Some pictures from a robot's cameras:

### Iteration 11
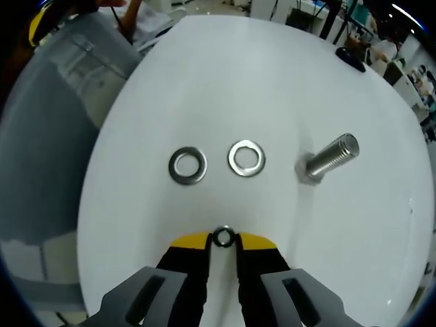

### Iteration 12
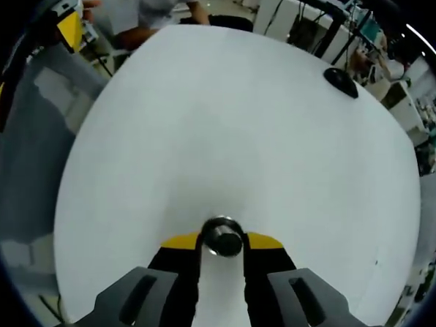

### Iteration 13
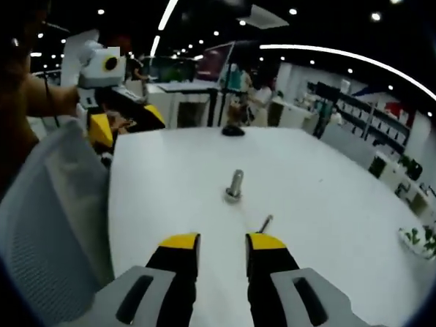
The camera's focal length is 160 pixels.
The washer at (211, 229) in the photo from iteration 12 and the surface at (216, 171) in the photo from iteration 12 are 65 millimetres apart.
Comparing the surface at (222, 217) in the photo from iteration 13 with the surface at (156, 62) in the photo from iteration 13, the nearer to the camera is the surface at (222, 217) in the photo from iteration 13.
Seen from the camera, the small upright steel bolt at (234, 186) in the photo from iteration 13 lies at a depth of 293 millimetres.
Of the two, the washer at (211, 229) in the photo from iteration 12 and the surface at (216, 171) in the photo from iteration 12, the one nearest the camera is the washer at (211, 229) in the photo from iteration 12.
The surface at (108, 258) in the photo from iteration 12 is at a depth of 125 millimetres.
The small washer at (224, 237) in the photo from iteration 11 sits 120 millimetres from the camera.
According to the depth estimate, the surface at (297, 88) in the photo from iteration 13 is 3639 millimetres from the camera.
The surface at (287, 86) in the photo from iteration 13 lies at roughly 3802 millimetres from the camera.
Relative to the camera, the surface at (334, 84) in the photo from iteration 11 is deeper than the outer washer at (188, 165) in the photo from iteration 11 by 47 millimetres.
